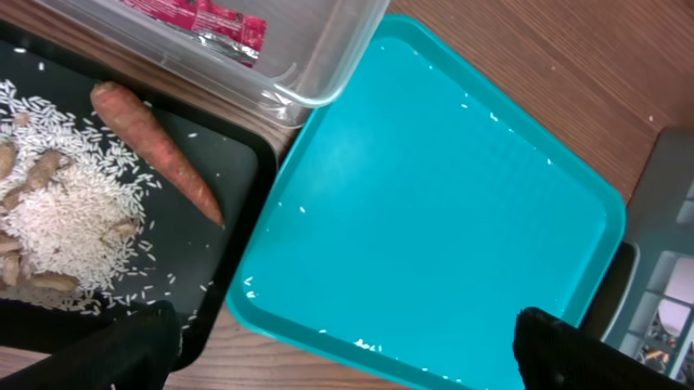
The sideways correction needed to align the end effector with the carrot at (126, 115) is 0.149 metres to the left.
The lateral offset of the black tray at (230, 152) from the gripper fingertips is 0.094 metres to the left.
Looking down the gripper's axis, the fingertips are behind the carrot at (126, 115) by 0.163 metres.
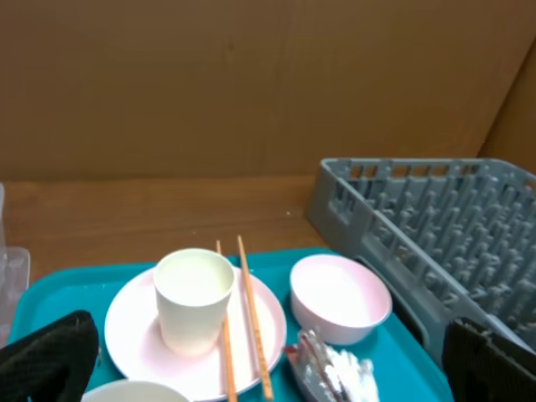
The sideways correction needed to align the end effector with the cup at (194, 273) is 0.078 metres to the left.
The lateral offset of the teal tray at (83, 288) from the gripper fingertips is 0.216 metres to the left.
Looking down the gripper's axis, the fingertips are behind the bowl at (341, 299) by 0.296 metres.
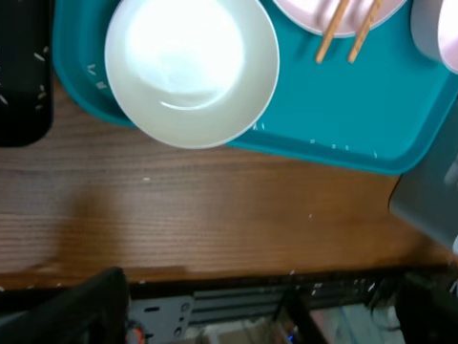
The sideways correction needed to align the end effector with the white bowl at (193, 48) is 0.055 metres to the left.
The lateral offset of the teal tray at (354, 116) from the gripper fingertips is 0.102 metres to the right.
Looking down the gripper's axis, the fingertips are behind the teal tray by 0.270 metres.
